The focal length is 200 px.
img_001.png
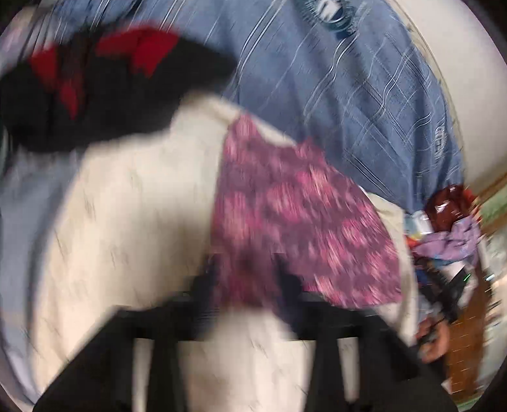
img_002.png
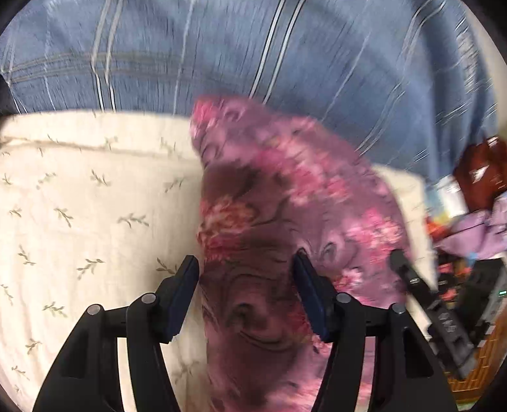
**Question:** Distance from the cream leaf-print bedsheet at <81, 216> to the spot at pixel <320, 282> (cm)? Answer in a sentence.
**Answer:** The real-world distance between the spot at pixel <320, 282> and the cream leaf-print bedsheet at <81, 216> is approximately 17 centimetres.

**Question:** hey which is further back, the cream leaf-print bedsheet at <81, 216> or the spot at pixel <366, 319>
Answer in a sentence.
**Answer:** Between the cream leaf-print bedsheet at <81, 216> and the spot at pixel <366, 319>, the one lying at greater depth is the cream leaf-print bedsheet at <81, 216>.

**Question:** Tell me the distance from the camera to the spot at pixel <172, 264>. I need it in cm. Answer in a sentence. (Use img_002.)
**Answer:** From where the picture was taken, the spot at pixel <172, 264> is about 13 centimetres away.

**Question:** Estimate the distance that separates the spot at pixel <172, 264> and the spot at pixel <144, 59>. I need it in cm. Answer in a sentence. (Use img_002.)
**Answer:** distance from the spot at pixel <172, 264> to the spot at pixel <144, 59> is roughly 17 centimetres

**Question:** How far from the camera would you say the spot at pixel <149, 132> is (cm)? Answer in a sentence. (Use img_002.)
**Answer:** Relative to the camera, the spot at pixel <149, 132> sits at a depth of 16 centimetres.

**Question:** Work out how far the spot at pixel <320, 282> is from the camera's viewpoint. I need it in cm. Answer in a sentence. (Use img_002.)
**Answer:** The depth of the spot at pixel <320, 282> is 9 centimetres.

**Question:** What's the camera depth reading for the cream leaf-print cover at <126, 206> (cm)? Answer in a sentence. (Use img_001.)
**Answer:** The distance between the camera and the cream leaf-print cover at <126, 206> comes out to 16 centimetres.

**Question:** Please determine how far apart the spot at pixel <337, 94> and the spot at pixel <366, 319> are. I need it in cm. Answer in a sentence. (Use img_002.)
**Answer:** The actual distance between the spot at pixel <337, 94> and the spot at pixel <366, 319> is close to 21 centimetres.

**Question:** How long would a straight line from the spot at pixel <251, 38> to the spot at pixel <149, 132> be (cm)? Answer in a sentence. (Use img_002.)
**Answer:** Measured point to point, the spot at pixel <251, 38> and the spot at pixel <149, 132> are 12 centimetres apart.

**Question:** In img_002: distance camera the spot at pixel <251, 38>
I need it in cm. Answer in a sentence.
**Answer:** The distance between the camera and the spot at pixel <251, 38> comes out to 12 centimetres.

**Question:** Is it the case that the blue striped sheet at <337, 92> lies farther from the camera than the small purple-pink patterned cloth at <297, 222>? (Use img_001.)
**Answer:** yes

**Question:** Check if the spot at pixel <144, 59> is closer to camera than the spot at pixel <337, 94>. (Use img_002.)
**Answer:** yes

